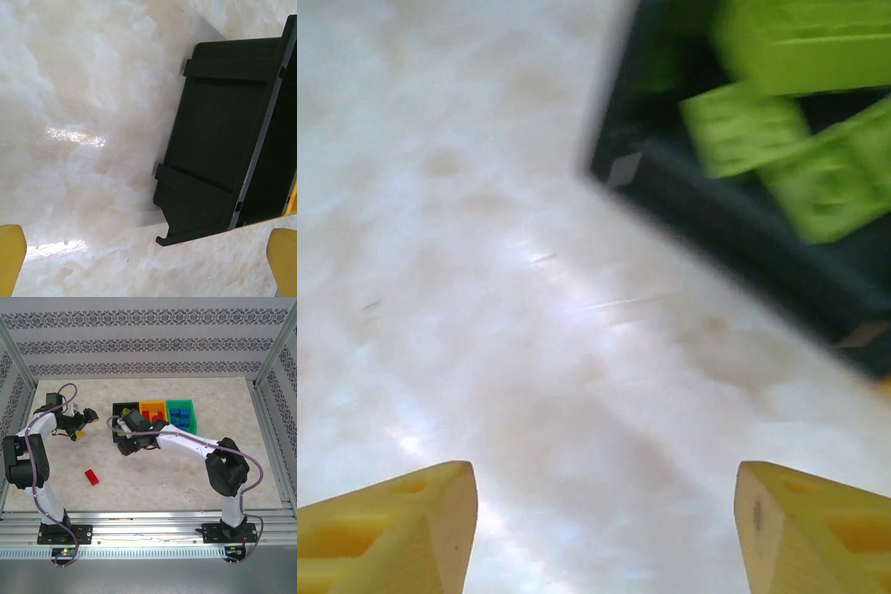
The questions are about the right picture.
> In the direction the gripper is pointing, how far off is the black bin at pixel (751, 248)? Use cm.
7.4 centimeters
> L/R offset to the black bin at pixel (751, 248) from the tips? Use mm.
46 millimeters to the right
